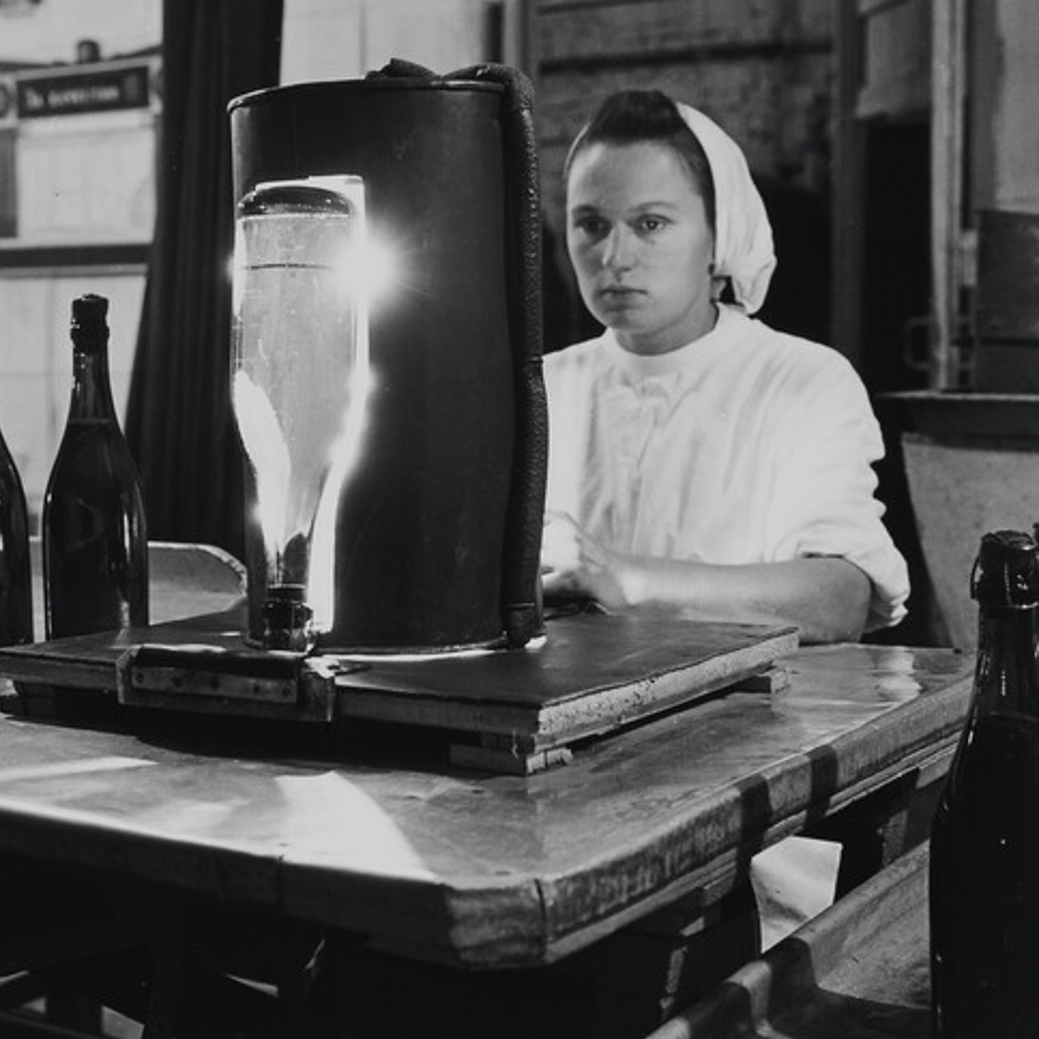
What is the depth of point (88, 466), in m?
1.313
